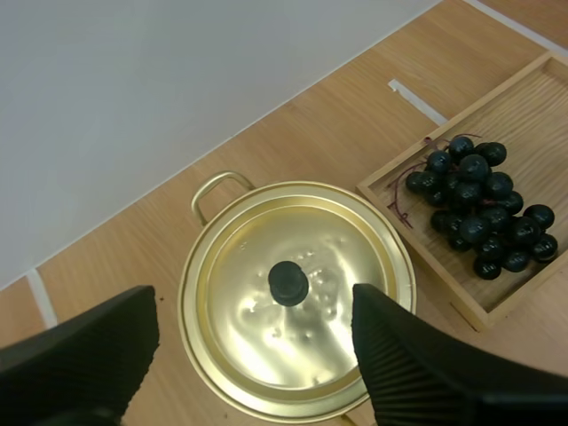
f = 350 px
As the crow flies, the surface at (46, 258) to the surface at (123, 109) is 19.8 cm.
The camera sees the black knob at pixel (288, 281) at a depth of 22.3 cm.
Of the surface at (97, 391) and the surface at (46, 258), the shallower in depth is the surface at (97, 391).
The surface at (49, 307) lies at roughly 34.8 cm from the camera.
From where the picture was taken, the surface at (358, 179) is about 35.9 cm away.
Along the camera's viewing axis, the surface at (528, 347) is 27.5 cm out.
